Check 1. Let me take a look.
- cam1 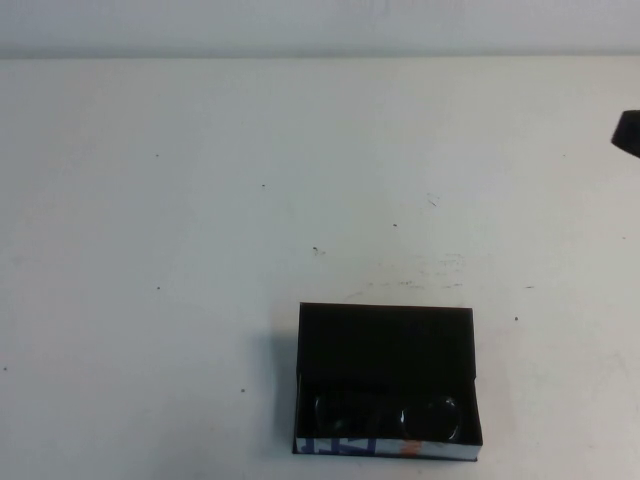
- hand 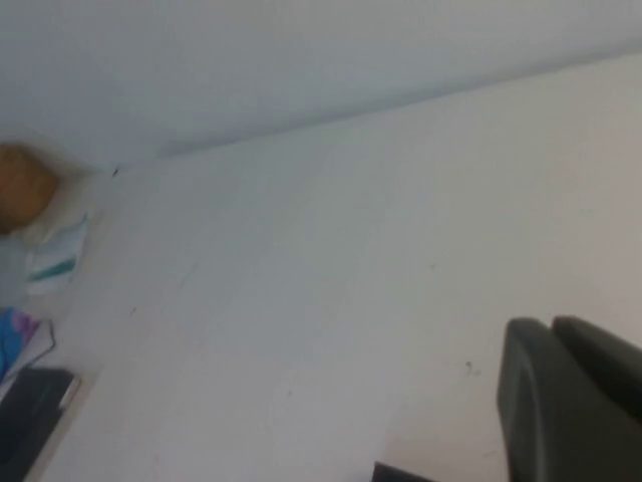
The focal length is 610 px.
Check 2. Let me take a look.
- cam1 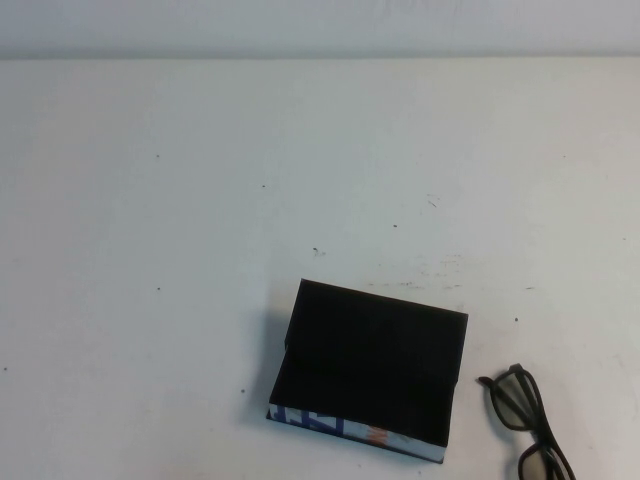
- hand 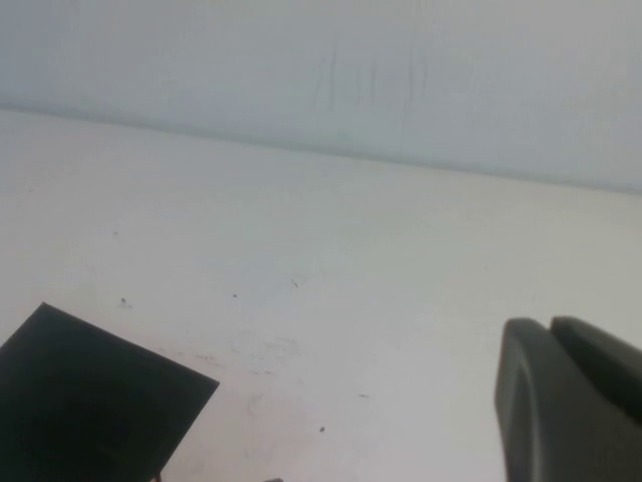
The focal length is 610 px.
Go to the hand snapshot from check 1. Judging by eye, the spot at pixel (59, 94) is forty inches from the camera.
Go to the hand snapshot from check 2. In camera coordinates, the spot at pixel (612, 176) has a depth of thirty inches.
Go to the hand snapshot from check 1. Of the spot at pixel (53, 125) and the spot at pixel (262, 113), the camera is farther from the spot at pixel (53, 125).
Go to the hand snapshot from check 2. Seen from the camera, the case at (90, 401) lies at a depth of seventeen inches.
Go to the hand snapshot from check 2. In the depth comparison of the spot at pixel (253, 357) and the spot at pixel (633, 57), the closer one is the spot at pixel (253, 357).
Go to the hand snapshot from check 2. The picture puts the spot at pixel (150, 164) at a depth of thirty-two inches.
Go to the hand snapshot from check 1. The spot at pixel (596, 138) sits twenty-three inches from the camera.
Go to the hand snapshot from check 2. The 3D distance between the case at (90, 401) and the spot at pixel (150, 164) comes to eighteen inches.
